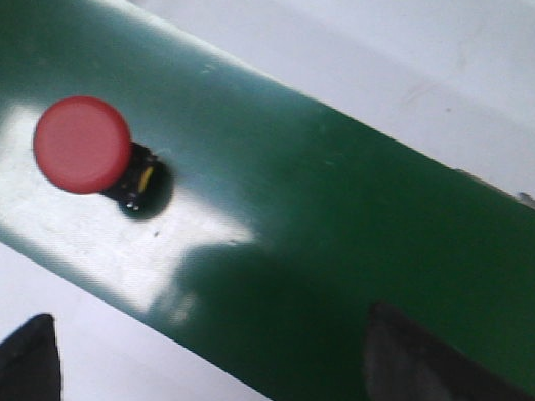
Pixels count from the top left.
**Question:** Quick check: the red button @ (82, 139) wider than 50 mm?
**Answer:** No

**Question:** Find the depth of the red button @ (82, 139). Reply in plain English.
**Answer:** The red button @ (82, 139) appears at a camera distance of 13.2 cm.

